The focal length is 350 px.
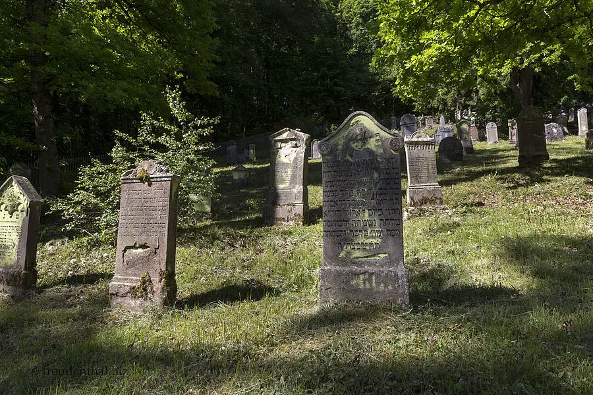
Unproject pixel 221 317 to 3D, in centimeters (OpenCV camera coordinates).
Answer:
(-85, 136, 392)

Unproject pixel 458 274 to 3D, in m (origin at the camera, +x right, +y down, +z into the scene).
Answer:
(2.26, 1.07, 4.84)

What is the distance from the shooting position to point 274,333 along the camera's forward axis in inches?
137

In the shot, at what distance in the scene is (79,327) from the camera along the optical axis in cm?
402

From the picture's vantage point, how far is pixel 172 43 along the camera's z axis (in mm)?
11922

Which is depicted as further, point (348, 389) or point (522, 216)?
point (522, 216)

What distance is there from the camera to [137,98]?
951 cm

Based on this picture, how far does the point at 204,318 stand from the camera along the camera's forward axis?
393cm

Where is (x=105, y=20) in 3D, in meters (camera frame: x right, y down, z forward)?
(-6.70, -6.19, 12.12)

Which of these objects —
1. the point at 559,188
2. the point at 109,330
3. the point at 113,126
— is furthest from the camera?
the point at 113,126

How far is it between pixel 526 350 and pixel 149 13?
13.0 metres

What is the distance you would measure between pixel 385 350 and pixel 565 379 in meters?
1.23

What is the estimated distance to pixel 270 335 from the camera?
342cm

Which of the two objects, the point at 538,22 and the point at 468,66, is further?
the point at 468,66

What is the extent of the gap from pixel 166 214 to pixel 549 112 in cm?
3410

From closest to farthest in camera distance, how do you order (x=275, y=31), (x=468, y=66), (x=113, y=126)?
(x=468, y=66), (x=113, y=126), (x=275, y=31)

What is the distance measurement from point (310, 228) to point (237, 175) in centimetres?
645

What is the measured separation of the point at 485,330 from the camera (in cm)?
308

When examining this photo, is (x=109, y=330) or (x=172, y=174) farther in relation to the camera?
(x=172, y=174)

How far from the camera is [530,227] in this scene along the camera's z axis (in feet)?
20.5

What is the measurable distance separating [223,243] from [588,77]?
53.5ft

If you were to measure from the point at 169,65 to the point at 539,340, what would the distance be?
11975 mm

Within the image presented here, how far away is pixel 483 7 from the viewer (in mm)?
8133
